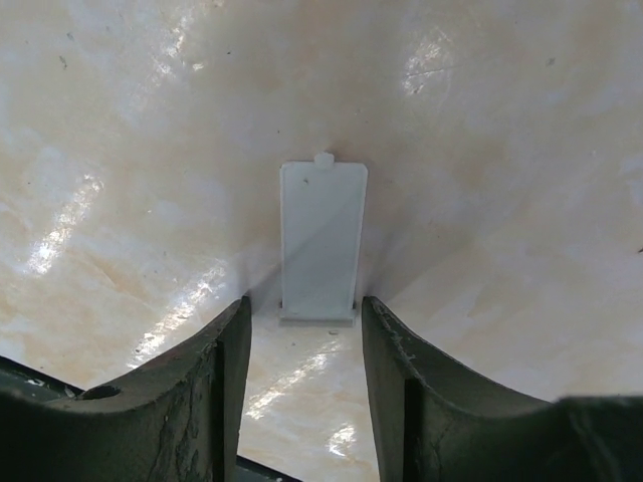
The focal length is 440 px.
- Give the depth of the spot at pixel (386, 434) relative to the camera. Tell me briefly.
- It's roughly 0.097m from the lens.
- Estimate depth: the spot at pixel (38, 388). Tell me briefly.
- It's roughly 0.171m from the lens.
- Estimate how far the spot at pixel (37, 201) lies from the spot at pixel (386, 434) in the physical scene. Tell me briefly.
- Around 0.114m.
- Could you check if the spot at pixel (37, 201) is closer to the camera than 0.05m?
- No.
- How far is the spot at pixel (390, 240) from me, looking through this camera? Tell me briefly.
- About 0.134m.
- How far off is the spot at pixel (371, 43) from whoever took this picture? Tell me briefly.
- 0.101m from the camera.
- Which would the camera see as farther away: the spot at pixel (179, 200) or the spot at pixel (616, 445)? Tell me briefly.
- Looks like the spot at pixel (179, 200).
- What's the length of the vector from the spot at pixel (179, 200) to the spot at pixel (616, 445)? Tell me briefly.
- Estimated: 0.115m.
